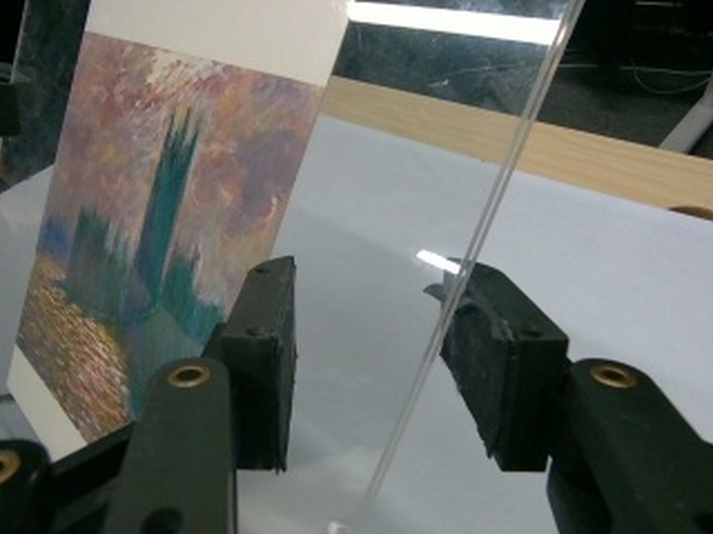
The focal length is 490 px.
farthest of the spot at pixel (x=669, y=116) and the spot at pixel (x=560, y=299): spot at pixel (x=669, y=116)
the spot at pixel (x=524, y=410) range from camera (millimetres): 74
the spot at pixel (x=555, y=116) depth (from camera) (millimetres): 1520
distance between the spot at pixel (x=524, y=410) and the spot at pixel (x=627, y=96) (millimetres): 1741
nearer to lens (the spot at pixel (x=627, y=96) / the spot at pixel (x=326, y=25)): spot at pixel (x=326, y=25)
